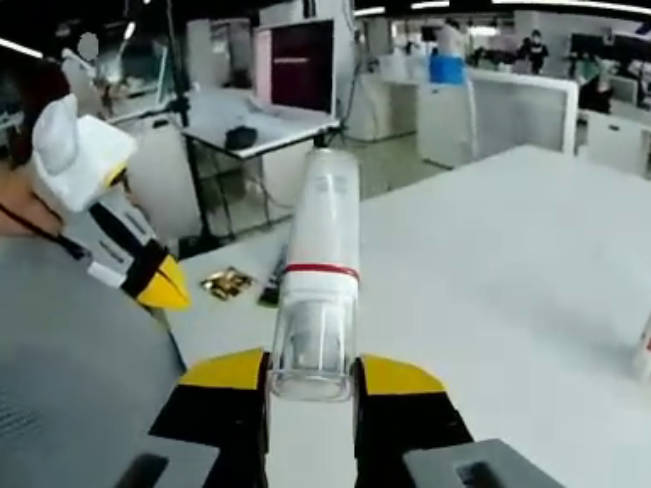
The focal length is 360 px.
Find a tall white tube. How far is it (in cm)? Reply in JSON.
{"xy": [317, 304], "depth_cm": 11.2}
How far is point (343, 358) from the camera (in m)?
0.10
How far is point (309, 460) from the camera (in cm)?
23.2
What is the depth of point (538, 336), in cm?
32.2
